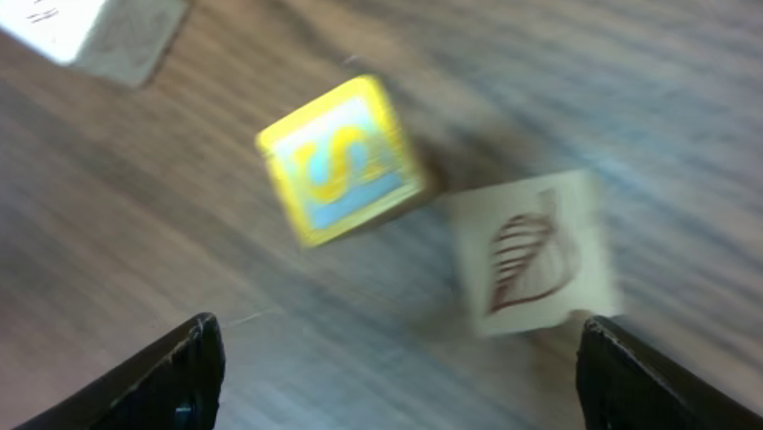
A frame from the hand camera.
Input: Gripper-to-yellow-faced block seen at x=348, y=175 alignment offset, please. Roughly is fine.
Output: 11mm left and 22mm up.
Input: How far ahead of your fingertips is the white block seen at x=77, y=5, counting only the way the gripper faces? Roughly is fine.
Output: Looks like 59mm.
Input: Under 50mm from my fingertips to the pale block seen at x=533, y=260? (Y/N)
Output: Y.
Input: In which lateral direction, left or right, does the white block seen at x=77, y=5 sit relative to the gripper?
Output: Left, judging by the image.
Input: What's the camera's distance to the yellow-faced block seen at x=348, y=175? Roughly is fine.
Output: That's 110mm.
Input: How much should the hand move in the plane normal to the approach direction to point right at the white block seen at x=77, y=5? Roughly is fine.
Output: Move 82mm left and 54mm up.
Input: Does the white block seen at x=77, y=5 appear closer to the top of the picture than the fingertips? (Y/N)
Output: Y.
